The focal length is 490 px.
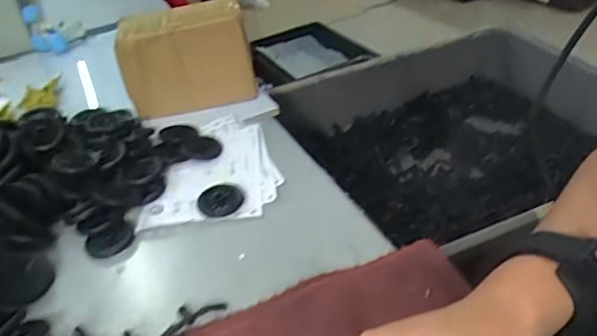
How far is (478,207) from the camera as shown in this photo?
0.581m

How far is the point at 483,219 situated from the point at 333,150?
0.712ft

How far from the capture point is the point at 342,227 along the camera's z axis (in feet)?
1.241

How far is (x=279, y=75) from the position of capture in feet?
8.494

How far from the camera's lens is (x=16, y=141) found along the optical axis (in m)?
0.425

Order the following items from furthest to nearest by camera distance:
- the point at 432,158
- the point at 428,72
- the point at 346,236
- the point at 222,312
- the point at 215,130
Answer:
the point at 428,72
the point at 432,158
the point at 215,130
the point at 346,236
the point at 222,312

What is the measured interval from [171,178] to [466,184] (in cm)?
37.5

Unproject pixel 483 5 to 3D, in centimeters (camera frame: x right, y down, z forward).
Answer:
(100.5, -88.0, 267.8)

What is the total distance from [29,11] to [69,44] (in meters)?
0.077

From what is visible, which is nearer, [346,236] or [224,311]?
[224,311]

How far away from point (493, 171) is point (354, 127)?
20.9cm

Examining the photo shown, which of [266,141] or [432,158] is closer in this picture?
[266,141]

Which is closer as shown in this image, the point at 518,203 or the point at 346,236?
the point at 346,236

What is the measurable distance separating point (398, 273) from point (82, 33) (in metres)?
0.713

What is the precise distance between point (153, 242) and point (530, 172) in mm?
461

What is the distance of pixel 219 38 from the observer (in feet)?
1.610

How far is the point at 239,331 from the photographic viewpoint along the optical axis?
1.005 feet

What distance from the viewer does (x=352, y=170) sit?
65.1 cm

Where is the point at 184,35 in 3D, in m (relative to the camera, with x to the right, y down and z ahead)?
(-0.112, -0.130, 0.485)

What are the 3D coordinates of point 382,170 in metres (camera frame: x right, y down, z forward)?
(0.112, 0.003, 0.659)

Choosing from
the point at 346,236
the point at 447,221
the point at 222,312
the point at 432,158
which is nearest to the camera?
the point at 222,312

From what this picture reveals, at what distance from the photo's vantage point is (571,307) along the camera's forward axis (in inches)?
10.40

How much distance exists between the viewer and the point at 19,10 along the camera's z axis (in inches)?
30.13
